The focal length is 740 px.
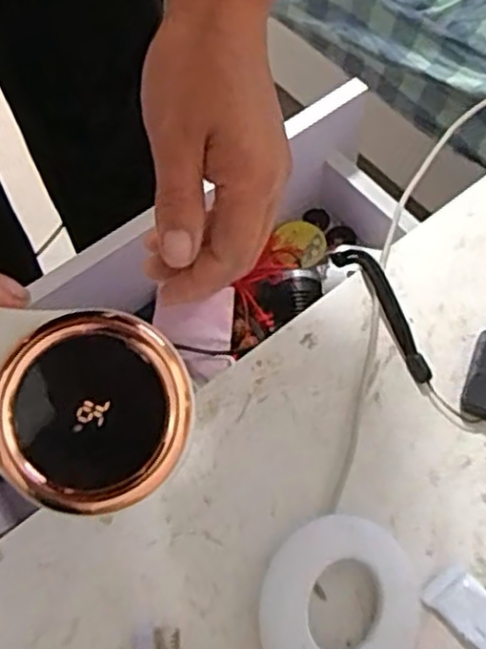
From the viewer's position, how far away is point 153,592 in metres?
0.395

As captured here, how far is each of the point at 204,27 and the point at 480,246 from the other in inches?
10.93

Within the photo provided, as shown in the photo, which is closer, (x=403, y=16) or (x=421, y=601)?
(x=421, y=601)

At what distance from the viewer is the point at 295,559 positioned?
385mm

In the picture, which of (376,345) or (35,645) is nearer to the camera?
(35,645)

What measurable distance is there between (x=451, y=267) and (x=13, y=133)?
0.403 meters

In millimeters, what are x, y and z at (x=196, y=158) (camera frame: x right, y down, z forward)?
(-18, -66, 292)

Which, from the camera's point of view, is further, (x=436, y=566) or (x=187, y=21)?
(x=436, y=566)

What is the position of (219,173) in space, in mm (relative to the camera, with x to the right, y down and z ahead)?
(-9, -61, 296)

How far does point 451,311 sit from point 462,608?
0.582 ft

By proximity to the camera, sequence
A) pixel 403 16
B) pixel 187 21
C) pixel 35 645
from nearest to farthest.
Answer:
pixel 187 21 < pixel 35 645 < pixel 403 16

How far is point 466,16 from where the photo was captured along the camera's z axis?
60.9 centimetres

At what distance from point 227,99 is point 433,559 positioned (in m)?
0.267

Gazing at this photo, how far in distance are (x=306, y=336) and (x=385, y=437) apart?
77 millimetres

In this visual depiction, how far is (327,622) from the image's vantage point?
15.53 inches

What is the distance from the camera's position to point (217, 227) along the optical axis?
12.04 inches

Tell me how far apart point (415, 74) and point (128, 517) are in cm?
46.9

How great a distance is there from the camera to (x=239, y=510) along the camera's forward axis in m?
0.415

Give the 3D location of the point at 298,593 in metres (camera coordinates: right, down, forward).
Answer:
(0.028, 0.135, 0.378)

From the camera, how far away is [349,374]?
451 mm

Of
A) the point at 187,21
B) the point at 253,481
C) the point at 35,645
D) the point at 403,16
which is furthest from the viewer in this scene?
the point at 403,16

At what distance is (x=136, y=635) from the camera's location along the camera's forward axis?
383 millimetres

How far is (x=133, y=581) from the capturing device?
15.63 inches
